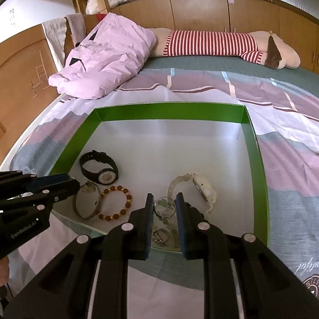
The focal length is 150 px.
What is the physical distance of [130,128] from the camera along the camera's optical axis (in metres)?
0.29

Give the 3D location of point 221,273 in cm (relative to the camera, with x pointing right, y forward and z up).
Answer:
(2.4, 4.4, -4.5)

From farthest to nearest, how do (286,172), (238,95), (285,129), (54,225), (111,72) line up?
(111,72)
(238,95)
(285,129)
(54,225)
(286,172)

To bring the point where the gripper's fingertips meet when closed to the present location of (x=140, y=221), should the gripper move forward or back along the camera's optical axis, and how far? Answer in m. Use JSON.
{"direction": "back", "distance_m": 0.041}

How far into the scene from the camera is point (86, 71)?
0.50 m

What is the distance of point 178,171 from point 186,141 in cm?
6.6

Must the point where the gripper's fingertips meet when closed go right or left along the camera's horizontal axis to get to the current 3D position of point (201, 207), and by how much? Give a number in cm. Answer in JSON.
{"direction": "right", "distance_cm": 4.4}

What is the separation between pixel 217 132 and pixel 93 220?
0.25 metres

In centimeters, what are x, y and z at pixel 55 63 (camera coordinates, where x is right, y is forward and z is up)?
(-51.9, 50.1, 47.1)

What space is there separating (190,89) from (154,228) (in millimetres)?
372

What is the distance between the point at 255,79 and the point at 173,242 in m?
0.54

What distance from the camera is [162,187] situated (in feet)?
0.72

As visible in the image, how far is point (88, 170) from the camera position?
0.729ft

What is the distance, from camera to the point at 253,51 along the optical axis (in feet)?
1.76

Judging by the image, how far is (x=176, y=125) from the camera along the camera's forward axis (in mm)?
263

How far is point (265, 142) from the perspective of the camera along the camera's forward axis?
229 millimetres

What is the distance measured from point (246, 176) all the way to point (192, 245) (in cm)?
15.2

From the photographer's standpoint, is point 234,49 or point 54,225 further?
point 234,49

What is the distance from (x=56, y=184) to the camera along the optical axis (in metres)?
0.13

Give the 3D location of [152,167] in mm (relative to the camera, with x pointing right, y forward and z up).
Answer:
(-11, 246, -14)

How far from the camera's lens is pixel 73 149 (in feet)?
0.76

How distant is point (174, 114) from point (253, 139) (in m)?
0.13

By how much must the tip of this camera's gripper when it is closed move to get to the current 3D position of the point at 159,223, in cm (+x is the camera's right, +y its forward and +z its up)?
(-0.7, 5.6, -4.7)

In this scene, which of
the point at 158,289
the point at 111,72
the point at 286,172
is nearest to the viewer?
the point at 158,289

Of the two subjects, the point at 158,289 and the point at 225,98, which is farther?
the point at 225,98

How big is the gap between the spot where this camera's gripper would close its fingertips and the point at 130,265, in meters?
0.11

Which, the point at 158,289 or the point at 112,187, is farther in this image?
the point at 112,187
